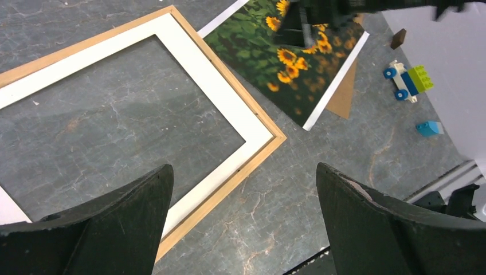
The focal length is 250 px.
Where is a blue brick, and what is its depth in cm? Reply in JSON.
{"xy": [428, 128], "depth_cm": 61.0}
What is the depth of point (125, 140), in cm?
38.3
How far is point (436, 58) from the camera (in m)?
0.682
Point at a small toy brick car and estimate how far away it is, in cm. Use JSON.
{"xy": [407, 79], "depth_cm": 61.6}
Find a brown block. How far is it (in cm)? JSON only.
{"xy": [398, 38], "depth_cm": 69.6}
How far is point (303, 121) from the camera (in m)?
0.508
